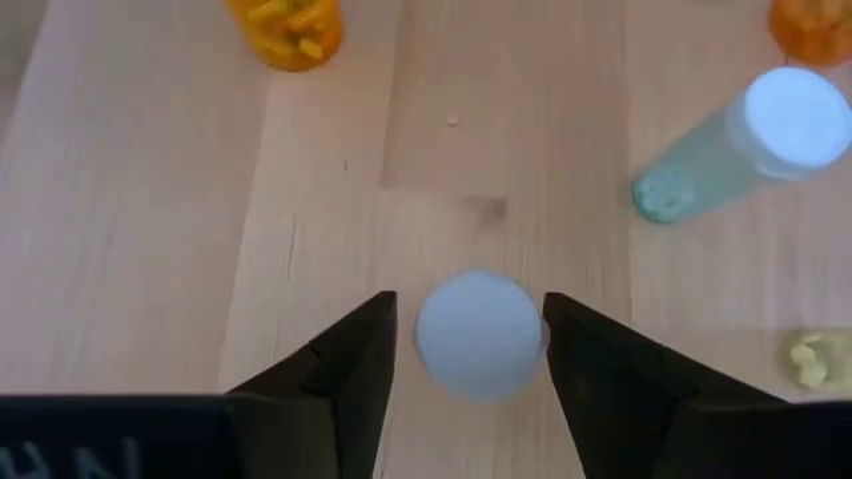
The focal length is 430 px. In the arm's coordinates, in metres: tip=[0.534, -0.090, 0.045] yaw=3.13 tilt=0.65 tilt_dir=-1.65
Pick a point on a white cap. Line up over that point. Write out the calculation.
White cap: at (481, 333)
Spot straight below the gripper: (469, 319)
Gap right in the image ≈ 0.001 m
Gap up in the image ≈ -0.004 m
Image right, in the arm's axes = (cos(yaw), sin(yaw)) = (cos(3.13), sin(3.13)) = (-1.000, 0.012)
Image up, in the arm's axes = (-sin(yaw), cos(yaw)) = (-0.012, -1.000)
Move = gap right * image right + gap up * image up = 0.001 * (-1.000, 0.012) + (-0.004) * (-0.012, -1.000) = (-0.001, 0.004) m
New position = tip + move = (0.534, -0.090) + (-0.001, 0.004) = (0.533, -0.086) m
Distance to move = sqrt((-0.001)^2 + 0.004^2) = 0.004 m
Lined up to begin with (within 0.02 m)? 0.004 < 0.02, so yes
